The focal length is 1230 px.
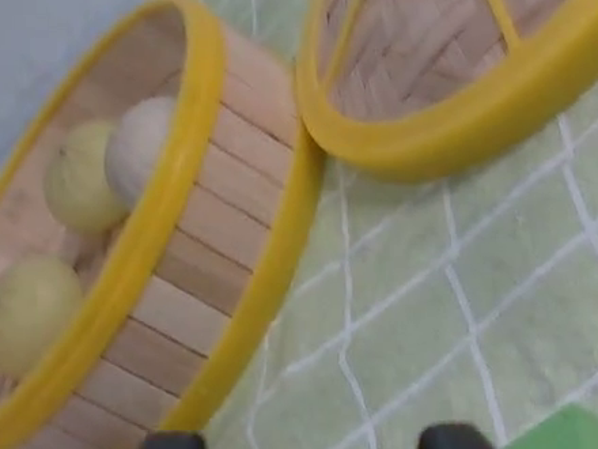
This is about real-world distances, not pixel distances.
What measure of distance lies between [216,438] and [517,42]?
18.3 centimetres

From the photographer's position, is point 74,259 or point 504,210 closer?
point 504,210

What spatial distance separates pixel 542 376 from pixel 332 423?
0.091 meters

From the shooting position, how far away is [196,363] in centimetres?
46.2

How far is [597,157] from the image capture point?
0.355 metres

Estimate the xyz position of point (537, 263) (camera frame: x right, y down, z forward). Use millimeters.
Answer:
(68, 11, 354)

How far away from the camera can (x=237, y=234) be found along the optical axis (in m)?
0.461

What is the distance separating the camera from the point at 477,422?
1.133ft

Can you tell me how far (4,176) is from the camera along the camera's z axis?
25.05 inches

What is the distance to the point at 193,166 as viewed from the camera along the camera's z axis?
0.455 meters

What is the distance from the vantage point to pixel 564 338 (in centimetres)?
33.2

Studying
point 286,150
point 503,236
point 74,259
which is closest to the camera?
point 503,236

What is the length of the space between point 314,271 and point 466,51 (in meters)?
0.105

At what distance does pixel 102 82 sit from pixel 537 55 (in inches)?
11.84

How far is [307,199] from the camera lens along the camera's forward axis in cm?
47.9

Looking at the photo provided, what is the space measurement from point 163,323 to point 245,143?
3.00 inches

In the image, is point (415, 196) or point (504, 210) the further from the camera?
point (415, 196)

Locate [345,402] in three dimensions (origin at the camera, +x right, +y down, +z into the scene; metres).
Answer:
(0.015, 0.057, 0.400)

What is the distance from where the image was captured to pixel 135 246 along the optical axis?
0.445m

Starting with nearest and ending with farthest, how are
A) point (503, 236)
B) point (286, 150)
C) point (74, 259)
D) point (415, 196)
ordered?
1. point (503, 236)
2. point (415, 196)
3. point (286, 150)
4. point (74, 259)

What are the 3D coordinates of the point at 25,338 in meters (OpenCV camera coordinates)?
(-0.114, 0.047, 0.512)

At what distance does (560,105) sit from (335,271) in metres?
0.110
